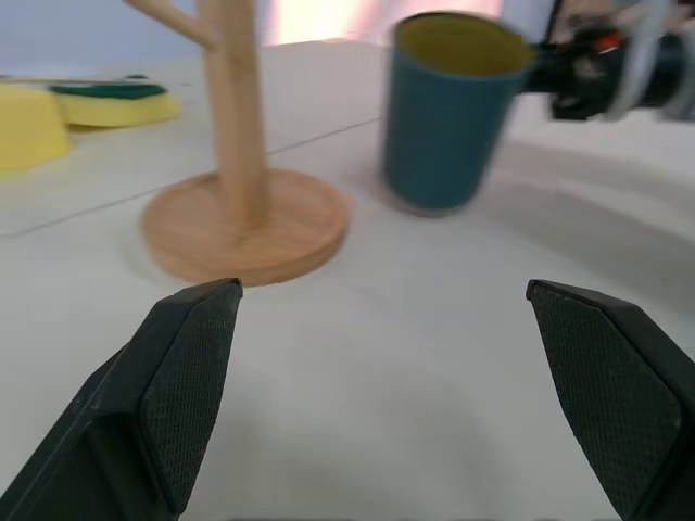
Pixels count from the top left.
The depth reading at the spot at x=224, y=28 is 20cm.
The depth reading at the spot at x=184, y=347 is 7cm.
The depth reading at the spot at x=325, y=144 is 40cm.
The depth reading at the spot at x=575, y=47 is 27cm.
